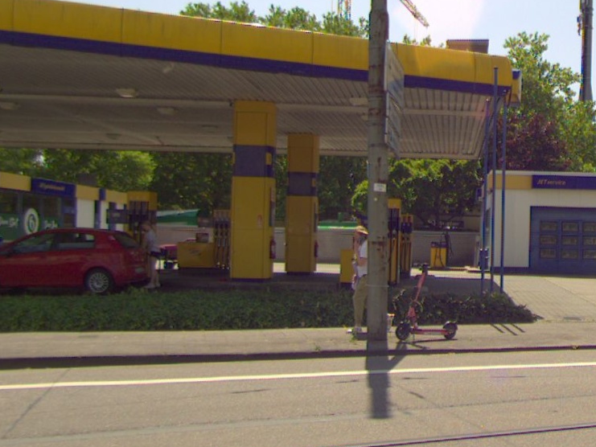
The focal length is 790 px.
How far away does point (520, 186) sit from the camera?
34.9m

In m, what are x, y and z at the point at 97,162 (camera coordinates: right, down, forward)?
(-11.19, -3.35, 50.31)

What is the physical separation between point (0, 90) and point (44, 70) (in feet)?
11.7

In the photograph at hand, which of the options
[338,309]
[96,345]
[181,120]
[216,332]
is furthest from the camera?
[181,120]

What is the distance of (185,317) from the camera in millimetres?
13997

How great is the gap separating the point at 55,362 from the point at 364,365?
3758 millimetres

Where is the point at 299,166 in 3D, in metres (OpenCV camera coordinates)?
(0.16, -1.86, 27.93)

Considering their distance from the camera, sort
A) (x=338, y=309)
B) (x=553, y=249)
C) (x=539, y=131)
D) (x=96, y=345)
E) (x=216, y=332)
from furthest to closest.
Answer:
(x=539, y=131) → (x=553, y=249) → (x=338, y=309) → (x=216, y=332) → (x=96, y=345)

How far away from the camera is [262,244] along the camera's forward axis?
2120 cm

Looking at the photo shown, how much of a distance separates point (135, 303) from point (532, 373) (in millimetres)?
7694

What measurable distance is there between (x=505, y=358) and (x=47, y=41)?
10.8m

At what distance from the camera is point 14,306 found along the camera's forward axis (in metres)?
13.8

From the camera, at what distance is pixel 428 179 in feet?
149

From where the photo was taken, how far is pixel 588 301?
18.0m

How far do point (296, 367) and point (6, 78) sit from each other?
582 inches

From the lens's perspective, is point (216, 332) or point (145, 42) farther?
point (145, 42)

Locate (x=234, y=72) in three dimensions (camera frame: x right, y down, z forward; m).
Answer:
(-1.33, -3.27, 18.85)

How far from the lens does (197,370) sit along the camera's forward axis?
9556 millimetres

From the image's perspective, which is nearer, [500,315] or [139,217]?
[500,315]

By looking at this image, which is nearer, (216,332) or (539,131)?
(216,332)

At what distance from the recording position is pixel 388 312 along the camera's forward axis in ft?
44.1

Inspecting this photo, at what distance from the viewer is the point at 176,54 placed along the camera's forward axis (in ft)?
54.4

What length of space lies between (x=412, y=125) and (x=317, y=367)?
17767mm
